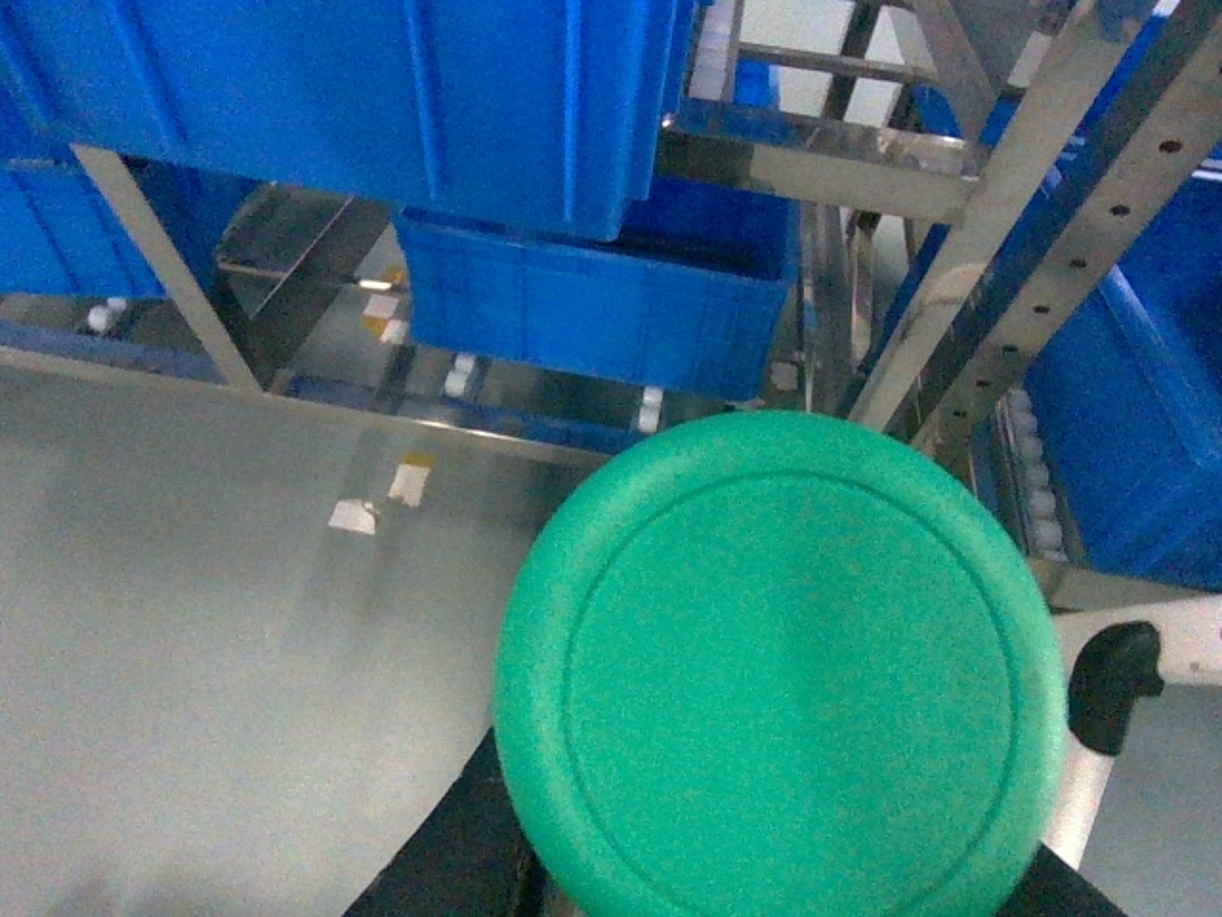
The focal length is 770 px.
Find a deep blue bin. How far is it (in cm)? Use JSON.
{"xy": [669, 306], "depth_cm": 81.7}
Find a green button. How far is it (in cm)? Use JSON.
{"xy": [783, 688], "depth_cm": 6.6}
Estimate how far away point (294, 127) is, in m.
0.354
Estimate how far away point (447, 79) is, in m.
0.323
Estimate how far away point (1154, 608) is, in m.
0.581
